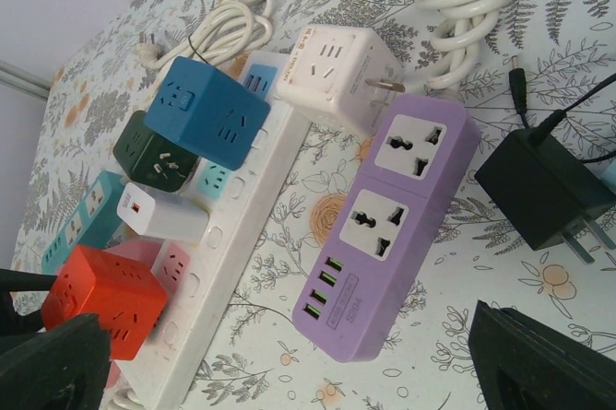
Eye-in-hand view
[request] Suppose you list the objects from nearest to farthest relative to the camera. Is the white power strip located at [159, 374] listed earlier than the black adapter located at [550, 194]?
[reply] no
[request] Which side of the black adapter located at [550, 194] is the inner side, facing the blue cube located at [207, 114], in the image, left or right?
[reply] left
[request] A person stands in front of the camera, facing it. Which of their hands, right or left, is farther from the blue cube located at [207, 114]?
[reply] left
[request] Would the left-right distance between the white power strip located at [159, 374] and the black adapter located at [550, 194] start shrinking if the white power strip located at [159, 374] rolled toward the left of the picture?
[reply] no
